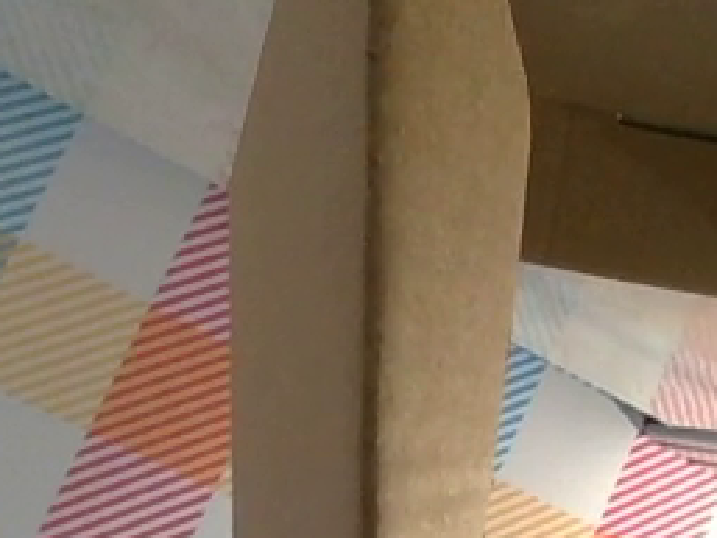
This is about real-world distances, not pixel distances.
Operator: I want to know how far the spot at (68,179) is from the spot at (364,416).
Robot: 62.0 centimeters
Operator: What distance is the spot at (68,179) from the camera at?
Robot: 67.2 centimeters
Operator: Pick the farther one: the spot at (364,416) or the spot at (210,126).
Robot: the spot at (210,126)
Operator: What is the true 3D distance from the spot at (43,165) to the spot at (210,126)?
Robot: 18.5 centimeters
Operator: Find the distance between the spot at (43,165) and the camera.
Robot: 66.8 centimeters
